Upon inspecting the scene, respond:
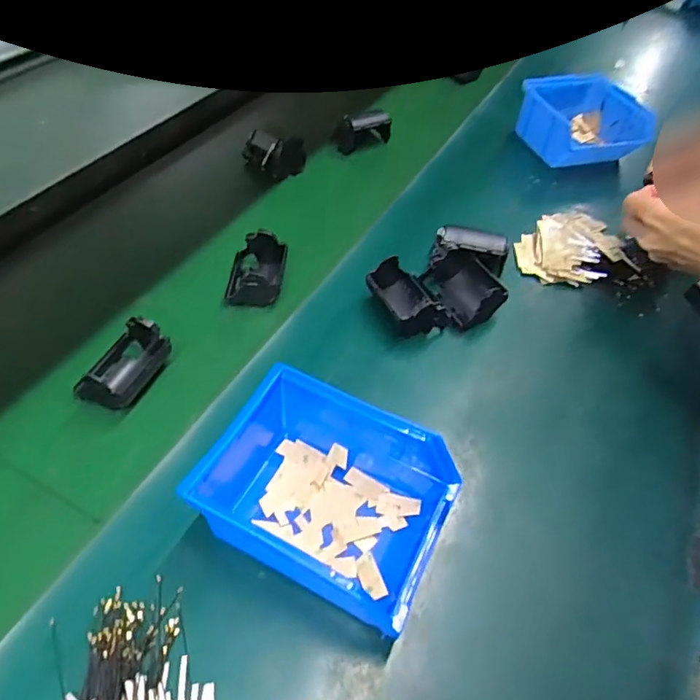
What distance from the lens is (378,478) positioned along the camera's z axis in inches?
15.01

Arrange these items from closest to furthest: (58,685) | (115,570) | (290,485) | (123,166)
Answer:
1. (58,685)
2. (115,570)
3. (290,485)
4. (123,166)

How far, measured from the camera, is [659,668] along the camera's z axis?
32.4 cm

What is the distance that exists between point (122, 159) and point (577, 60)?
0.747 metres

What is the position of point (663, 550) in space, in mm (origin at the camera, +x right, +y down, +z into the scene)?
(205, 131, 350)

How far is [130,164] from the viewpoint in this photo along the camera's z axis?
0.644 m

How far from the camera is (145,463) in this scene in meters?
0.401

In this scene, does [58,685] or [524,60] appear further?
[524,60]

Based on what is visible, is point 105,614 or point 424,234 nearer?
point 105,614

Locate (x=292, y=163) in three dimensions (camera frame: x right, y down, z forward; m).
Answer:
(-0.070, -0.227, 0.652)

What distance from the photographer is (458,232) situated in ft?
1.649

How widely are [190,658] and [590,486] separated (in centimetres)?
29.4

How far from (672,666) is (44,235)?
2.115ft

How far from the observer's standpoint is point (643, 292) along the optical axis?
516mm

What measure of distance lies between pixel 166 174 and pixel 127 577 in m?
0.483

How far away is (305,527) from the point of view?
354mm

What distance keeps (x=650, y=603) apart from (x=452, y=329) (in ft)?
0.827

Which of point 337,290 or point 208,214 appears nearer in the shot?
point 337,290

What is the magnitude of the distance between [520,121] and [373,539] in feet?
1.896

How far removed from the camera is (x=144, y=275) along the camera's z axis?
54.3 centimetres

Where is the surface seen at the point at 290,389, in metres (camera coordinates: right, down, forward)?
(-0.040, 0.027, 0.359)

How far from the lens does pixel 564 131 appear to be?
625 mm

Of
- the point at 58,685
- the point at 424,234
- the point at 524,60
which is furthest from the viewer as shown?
the point at 524,60
